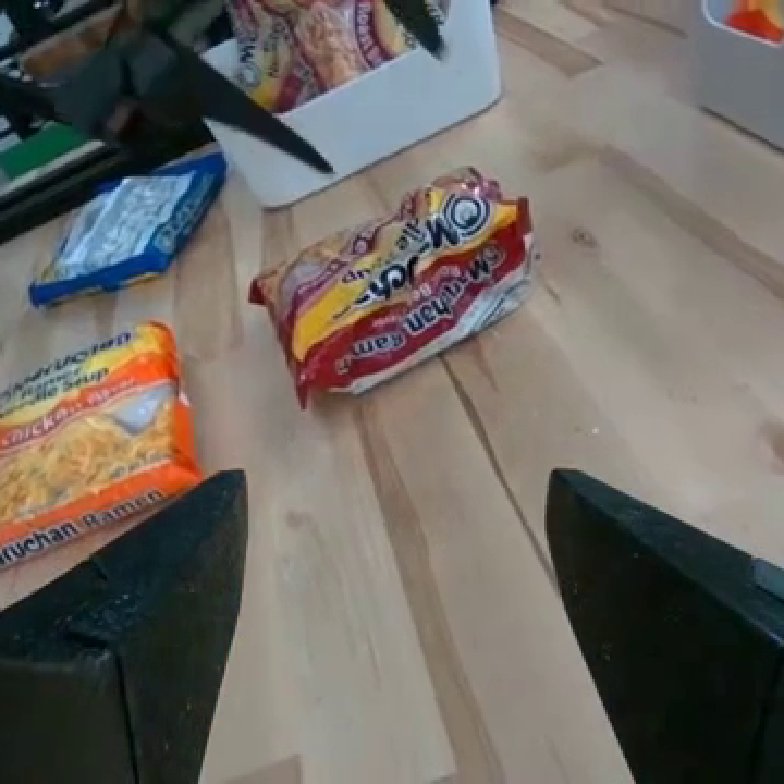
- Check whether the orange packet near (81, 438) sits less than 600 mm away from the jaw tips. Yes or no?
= Yes
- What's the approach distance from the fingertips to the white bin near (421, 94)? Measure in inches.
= 15.0
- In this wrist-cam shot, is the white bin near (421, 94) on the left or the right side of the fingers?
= right
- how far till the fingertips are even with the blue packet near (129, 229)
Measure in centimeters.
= 40.0
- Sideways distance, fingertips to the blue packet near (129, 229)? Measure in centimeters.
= 16.1 left
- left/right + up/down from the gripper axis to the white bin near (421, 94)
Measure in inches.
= 1.4 right, then 2.8 up
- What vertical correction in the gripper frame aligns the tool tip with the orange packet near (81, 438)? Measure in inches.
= 3.1 down
